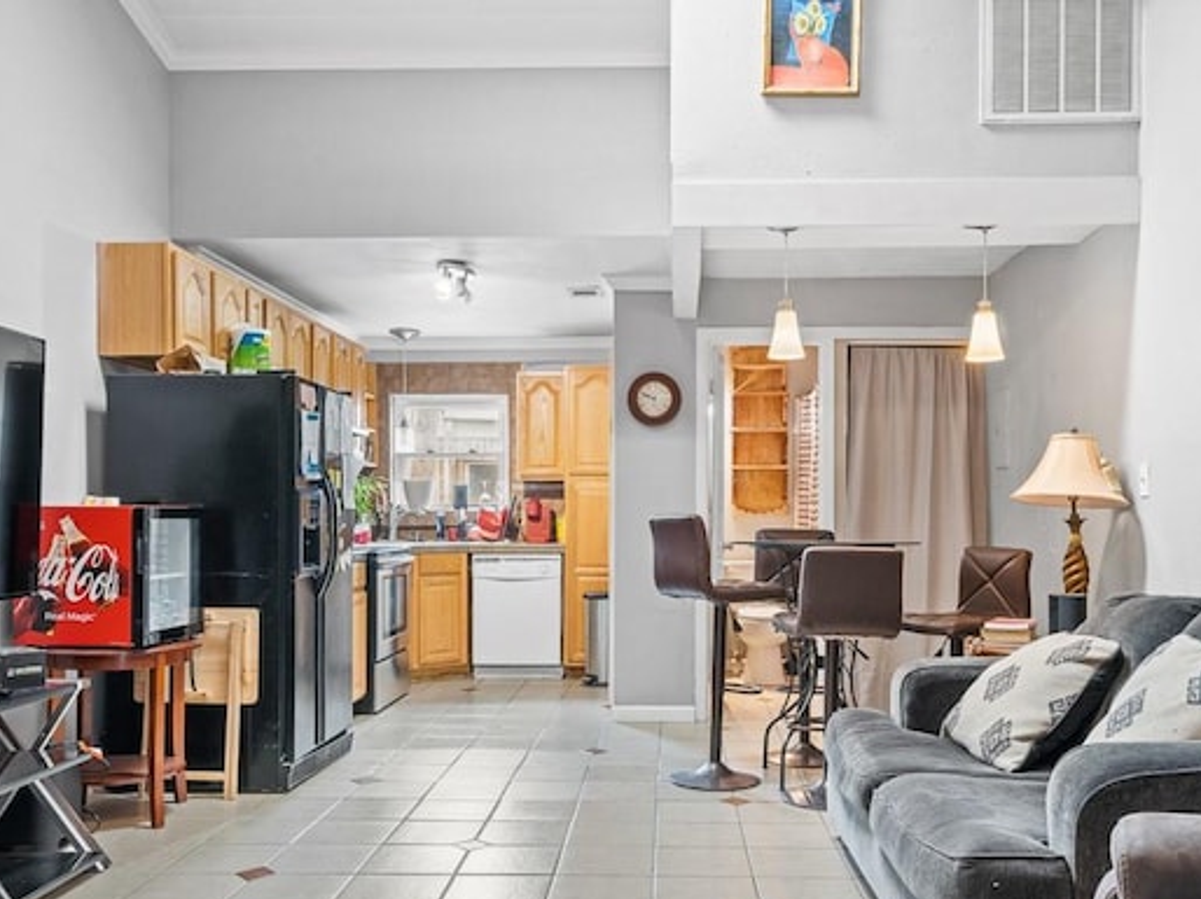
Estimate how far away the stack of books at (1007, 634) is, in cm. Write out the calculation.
Endpoints: (971, 640), (1033, 640)
Real size: about 23.9 cm
Size in pixels = 1033 - 971 = 62 px
Focal length: about 1180 px
Depth = focal length * real size / size in pixels = 1180 * 23.9 / 62 = 454.9 cm
